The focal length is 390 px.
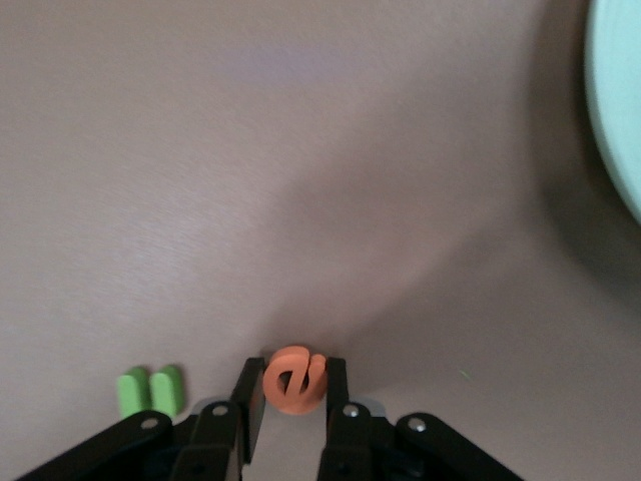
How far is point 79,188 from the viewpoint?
0.522ft

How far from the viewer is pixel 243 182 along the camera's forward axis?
0.508ft

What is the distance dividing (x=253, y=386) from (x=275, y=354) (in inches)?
0.80

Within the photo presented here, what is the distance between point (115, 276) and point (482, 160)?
156 mm

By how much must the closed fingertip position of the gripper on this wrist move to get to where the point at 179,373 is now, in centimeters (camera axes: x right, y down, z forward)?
(-5.0, -0.4, 0.1)

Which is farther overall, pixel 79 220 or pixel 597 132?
pixel 79 220

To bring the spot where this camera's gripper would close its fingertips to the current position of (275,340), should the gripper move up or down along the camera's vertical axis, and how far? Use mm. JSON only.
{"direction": "up", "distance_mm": 19}

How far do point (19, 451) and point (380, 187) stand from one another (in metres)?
0.20

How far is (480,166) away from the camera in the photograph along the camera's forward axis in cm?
14.9

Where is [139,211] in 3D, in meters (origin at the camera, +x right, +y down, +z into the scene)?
(-0.075, -0.012, 0.159)

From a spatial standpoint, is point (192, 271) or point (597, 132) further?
point (192, 271)

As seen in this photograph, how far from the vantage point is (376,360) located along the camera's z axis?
160 mm

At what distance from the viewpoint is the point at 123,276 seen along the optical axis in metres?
0.16

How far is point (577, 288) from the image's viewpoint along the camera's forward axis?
152 millimetres

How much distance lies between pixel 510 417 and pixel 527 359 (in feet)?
0.09

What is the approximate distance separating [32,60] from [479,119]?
0.18 meters

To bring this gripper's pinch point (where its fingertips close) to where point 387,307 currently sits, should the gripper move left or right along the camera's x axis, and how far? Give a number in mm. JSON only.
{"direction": "right", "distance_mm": 37}

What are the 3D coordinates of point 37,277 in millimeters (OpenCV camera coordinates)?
(-122, 15, 164)

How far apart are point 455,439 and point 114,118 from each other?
0.545 feet

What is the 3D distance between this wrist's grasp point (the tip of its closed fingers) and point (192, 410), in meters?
0.05

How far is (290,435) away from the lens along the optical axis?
16.5 centimetres

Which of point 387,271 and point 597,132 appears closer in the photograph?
point 597,132

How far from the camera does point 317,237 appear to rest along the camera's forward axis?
156 mm

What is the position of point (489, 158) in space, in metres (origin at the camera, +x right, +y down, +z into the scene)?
(0.064, -0.032, 0.149)

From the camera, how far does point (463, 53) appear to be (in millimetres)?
145
